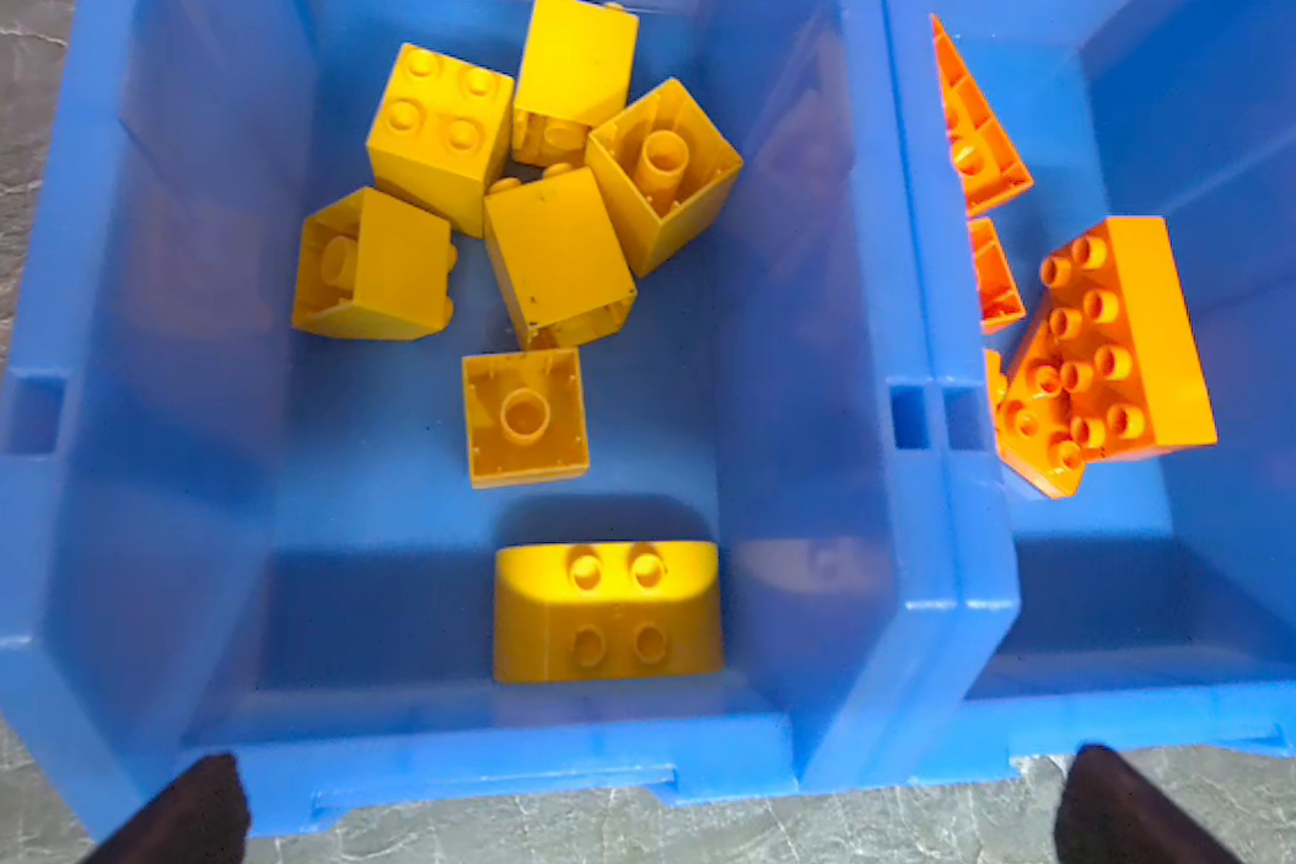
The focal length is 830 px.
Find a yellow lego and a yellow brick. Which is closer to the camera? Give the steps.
Yellow lego: at (607, 610), depth ≈ 21.5 cm
Yellow brick: at (665, 164), depth ≈ 23.8 cm
Compare the depths: 21.5 < 23.8
Closer to the camera: yellow lego
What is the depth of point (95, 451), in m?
0.132
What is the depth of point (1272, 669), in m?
0.220
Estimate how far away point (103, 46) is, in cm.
14.3
